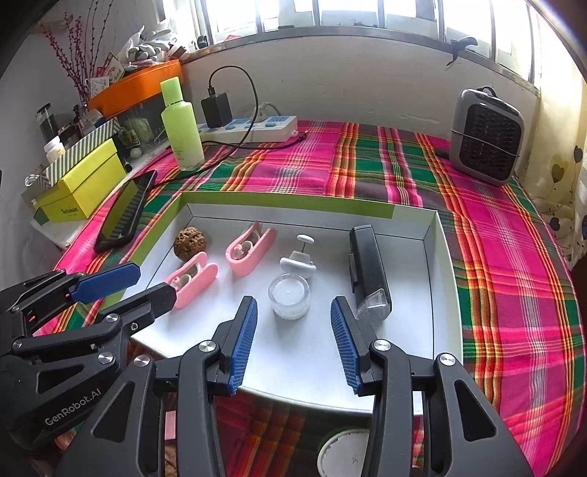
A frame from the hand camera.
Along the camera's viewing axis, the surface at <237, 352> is 0.077 m out.
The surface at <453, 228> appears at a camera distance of 0.186 m.
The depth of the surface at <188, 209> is 0.221 m.
